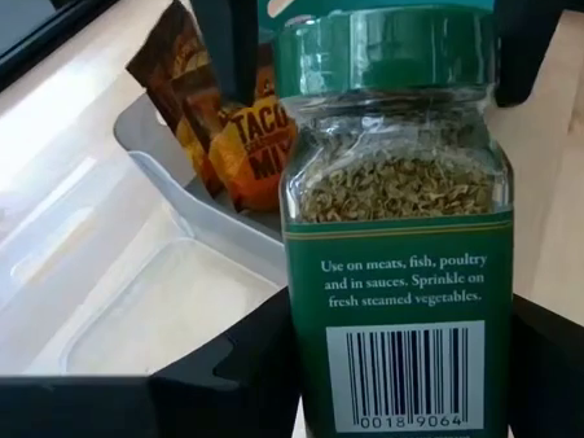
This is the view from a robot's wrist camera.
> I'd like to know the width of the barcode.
0.029 m
